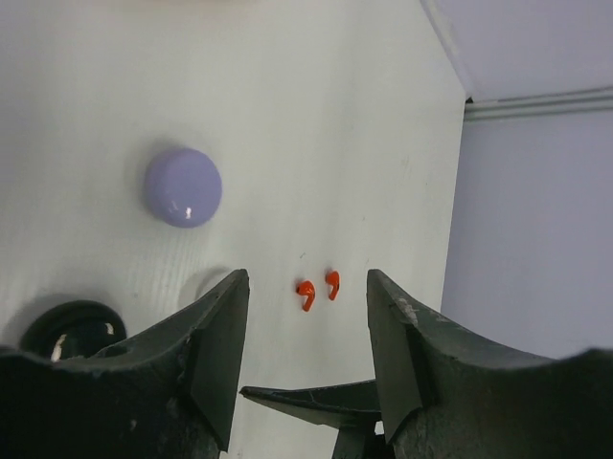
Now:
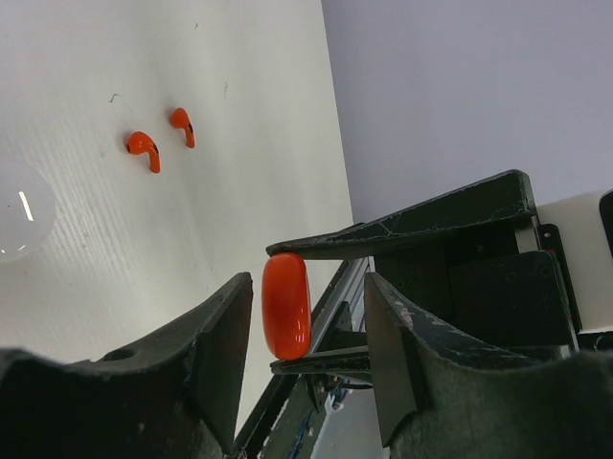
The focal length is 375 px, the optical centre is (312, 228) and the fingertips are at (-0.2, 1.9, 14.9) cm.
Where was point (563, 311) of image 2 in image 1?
out of view
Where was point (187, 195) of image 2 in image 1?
[316, 334]
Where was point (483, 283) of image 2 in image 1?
out of view
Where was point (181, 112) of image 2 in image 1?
[336, 274]
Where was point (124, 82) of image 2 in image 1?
[312, 247]
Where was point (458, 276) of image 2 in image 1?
out of view
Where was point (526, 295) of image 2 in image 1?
out of view
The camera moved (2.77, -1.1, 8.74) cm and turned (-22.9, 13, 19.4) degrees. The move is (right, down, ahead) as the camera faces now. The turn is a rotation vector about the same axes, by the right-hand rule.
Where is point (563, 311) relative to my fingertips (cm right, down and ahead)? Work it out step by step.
In image 1: out of view, so can't triangulate
Depth ≈ 15.1 cm
Right of the camera ≈ 10.3 cm
Down from the camera ≈ 3.4 cm
Offset = (right, down, depth) - fingertips = (10.3, 3.4, 15.1) - (-0.2, 1.9, 14.9) = (10.5, 1.5, 0.2) cm
Would the fingertips close on that exact spot? no
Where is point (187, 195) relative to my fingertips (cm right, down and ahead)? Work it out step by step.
In image 1: (316, 334)
Lens distortion: small
With the camera's turn undone = (316, 334) rotated by (22.9, -13, -19.4) degrees = (241, 191)
Disparity in x = 241 - 187 = 54 px
Pixels from centre = 241 - 312 = -71 px
Depth = (focal length × move right - pixels from centre × move ahead) / disparity = (375 × 2.77 - (-71) × 8.74) / 54 = (1038.75 - (-620.54)) / 54 = 1659.29 / 54 = 30.7 cm
Right of the camera = (x - centre x) × depth / focal length = (187 - 312) × 30.7 / 375 = -10.2 cm
Down from the camera = (y - centre y) × depth / focal length = (195 - 228) × 30.7 / 375 = -2.7 cm
Offset = (right, down, depth) - fingertips = (-10.2, -2.7, 30.7) - (-0.2, 1.9, 14.9) = (-10.0, -4.6, 15.8) cm
Would the fingertips close on that exact spot? no
